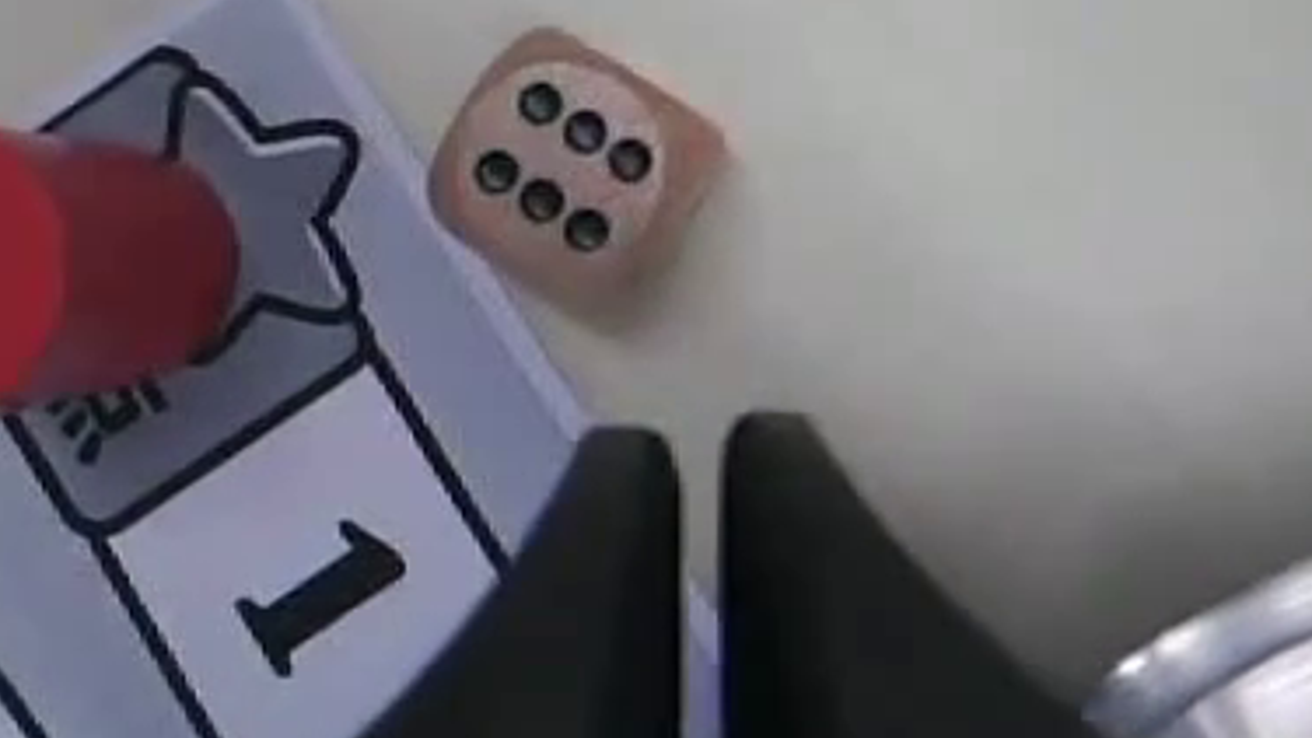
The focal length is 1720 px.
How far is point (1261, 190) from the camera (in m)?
0.227
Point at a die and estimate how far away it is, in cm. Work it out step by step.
Pixel: (575, 173)
Endpoints: (466, 105), (676, 239)
Size in pixels = √((676 − 466)² + (239 − 105)²) = 249 px
Physical size ≈ 3.0 cm
Depth = focal length × physical size / size in pixels = 1720 × 3.0 / 249 = 20.7 cm
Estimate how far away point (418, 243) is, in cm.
23.7
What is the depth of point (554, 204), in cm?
20.8
